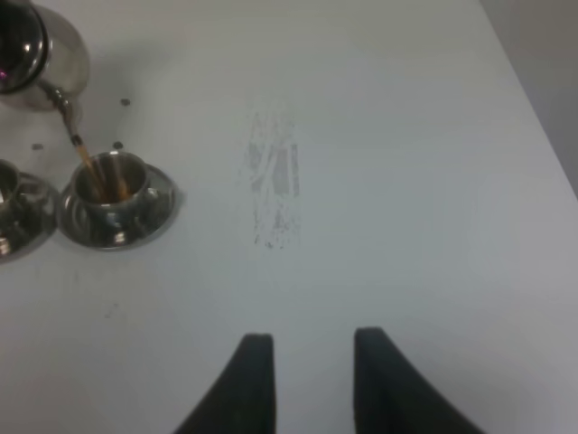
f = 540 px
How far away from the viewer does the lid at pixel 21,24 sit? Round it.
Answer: 37 cm
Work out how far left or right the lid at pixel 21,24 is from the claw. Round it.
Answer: left: 18 cm
